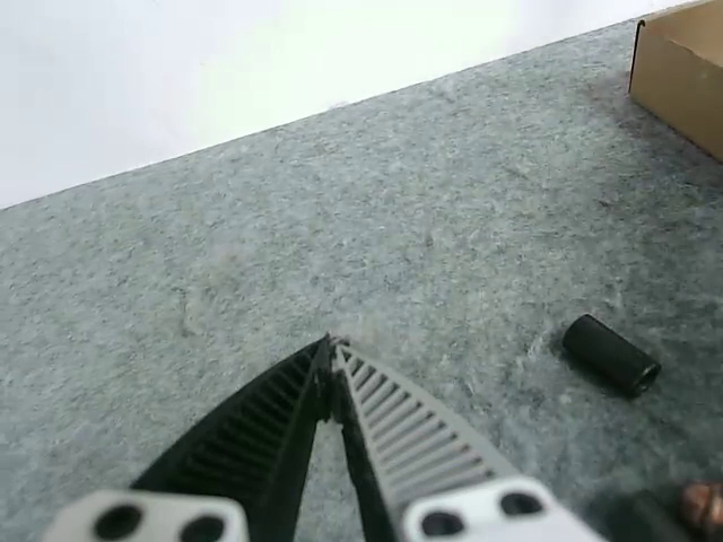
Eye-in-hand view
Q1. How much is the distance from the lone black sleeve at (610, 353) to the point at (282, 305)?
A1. 16.3 cm

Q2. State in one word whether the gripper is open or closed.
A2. Closed

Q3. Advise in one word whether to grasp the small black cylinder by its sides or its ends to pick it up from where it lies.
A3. Sides

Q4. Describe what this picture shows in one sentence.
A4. A two-fingered gripper reaches over a mottled grey surface with a small black cylinder lying on the right, part of a cardboard box in the upper right corner, and a blurry dark and brownish item at the lower right edge.

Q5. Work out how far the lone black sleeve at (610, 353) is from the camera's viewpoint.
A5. 20.0 cm

